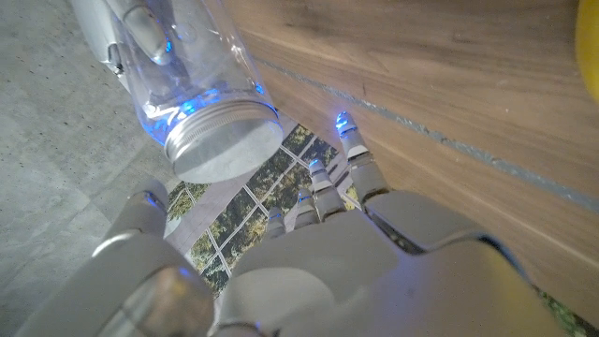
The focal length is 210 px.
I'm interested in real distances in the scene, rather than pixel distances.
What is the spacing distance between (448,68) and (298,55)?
29.8 cm

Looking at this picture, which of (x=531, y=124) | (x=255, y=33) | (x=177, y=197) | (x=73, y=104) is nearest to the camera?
(x=531, y=124)

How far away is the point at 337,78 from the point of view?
1.273 feet

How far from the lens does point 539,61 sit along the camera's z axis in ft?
0.530

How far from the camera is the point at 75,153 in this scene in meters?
0.777

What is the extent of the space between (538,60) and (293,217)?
551mm

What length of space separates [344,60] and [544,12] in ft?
0.729

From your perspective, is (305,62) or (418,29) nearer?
(418,29)

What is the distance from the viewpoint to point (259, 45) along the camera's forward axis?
1.828 feet

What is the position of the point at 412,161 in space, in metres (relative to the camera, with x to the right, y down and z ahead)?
(0.219, -0.020, 0.391)

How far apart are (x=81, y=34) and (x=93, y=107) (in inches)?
8.31

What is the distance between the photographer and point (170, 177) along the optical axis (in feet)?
3.294

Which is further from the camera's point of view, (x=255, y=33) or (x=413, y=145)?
(x=255, y=33)

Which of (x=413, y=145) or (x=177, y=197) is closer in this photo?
(x=413, y=145)

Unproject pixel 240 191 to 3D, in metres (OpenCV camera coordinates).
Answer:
(-0.205, 0.062, 0.787)

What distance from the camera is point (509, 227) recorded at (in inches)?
12.45

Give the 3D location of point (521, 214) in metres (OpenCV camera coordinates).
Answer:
(0.302, 0.051, 0.279)

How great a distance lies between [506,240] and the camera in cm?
34.0

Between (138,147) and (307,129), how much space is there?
2.336 ft

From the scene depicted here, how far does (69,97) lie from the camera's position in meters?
0.699

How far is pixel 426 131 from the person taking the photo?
30.7cm

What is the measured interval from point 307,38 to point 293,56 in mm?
91

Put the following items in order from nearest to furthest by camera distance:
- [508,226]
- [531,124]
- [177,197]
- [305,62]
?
[531,124], [508,226], [305,62], [177,197]
